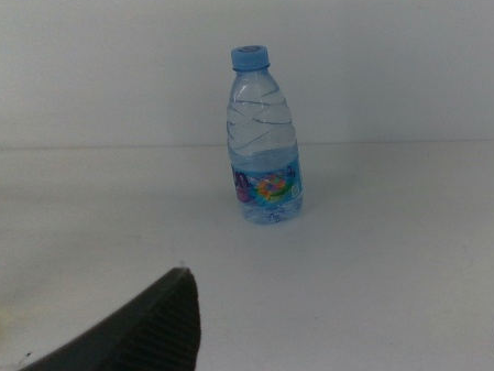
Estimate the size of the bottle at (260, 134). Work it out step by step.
Real size ≈ 16.6 cm
Endpoints: (246, 46), (275, 222)
Size in the image = sqrt((275 - 246)^2 + (222 - 46)^2) = 178 px
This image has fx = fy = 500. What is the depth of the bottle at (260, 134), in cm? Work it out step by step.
Distance from the camera = focal length * real size / size in the image = 500 * 16.6 / 178 = 46.6 cm
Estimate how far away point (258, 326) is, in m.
0.361
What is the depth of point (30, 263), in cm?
45.2
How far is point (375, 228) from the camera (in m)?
0.468
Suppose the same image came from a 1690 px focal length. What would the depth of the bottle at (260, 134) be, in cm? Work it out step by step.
Distance from the camera = focal length * real size / size in the image = 1690 * 16.6 / 178 = 157.6 cm
